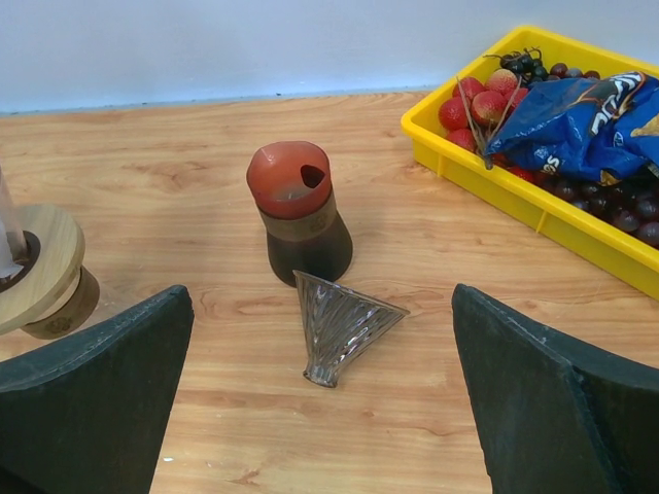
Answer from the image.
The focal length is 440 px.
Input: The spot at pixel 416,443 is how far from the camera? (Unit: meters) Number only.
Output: 0.361
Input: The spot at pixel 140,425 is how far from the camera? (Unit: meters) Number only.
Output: 0.109
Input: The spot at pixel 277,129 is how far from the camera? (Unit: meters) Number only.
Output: 0.613
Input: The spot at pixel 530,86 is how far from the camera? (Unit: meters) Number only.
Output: 0.481
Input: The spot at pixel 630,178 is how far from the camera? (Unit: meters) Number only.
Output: 0.396
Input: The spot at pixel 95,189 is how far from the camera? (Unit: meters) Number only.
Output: 0.589
